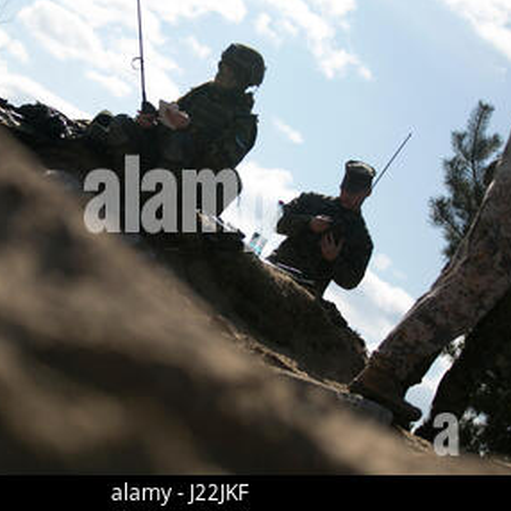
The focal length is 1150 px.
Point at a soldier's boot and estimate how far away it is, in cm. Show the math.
Position in the image: (385, 392)
Edges: (363, 370), (415, 420)
Size in the image = sqrt((415 - 363)**2 + (420 - 370)**2) = 72 px
Physical size ~ 28.0 cm
Distance = focal length * physical size / size in the image = 1150 * 28.0 / 72 = 447.2 cm
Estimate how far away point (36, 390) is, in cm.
238.1
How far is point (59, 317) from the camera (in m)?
2.474
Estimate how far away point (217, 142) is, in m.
6.157
